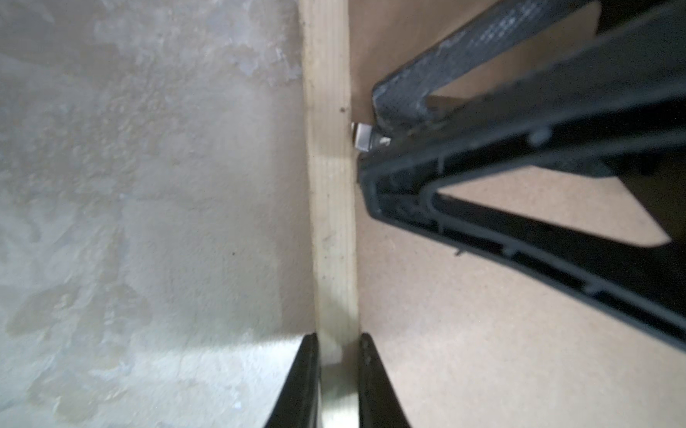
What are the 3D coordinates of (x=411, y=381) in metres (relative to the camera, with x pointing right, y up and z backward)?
(0.030, -0.069, -0.119)

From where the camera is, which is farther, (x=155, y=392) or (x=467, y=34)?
(x=155, y=392)

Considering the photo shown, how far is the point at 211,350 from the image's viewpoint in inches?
4.18

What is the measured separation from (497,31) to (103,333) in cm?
16.1

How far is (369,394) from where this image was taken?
0.223 ft

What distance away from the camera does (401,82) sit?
7.5cm

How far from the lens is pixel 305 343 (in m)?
0.09

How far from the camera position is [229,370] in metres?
0.11

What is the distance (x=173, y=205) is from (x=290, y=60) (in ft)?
0.21

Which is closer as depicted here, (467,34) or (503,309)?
(467,34)

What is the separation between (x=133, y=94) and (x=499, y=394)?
19.0cm

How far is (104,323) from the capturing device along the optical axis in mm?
99

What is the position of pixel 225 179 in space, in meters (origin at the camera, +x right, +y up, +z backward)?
(-0.043, 0.012, -0.094)

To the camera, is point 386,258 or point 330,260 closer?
point 330,260

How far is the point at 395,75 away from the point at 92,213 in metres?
0.11

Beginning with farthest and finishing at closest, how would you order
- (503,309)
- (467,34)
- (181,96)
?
(503,309), (181,96), (467,34)

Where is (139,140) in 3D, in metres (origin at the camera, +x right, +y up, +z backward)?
(-0.071, 0.024, -0.088)

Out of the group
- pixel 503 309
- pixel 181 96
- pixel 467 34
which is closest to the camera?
pixel 467 34

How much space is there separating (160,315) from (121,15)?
0.327 feet

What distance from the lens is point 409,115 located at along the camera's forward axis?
8.1 cm

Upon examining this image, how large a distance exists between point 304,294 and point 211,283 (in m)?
0.04

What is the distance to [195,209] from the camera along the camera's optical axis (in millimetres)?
95

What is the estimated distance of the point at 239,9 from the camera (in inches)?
3.31
